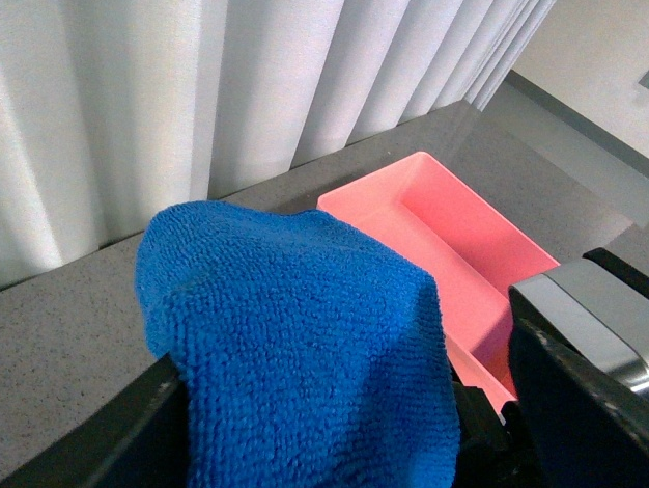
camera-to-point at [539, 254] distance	56.3 cm
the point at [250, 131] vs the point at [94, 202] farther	The point at [250, 131]
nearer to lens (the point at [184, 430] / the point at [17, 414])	The point at [184, 430]
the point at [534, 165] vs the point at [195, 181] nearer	The point at [195, 181]
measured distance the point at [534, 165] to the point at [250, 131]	75.9 cm
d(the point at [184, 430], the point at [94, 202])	46.1 cm
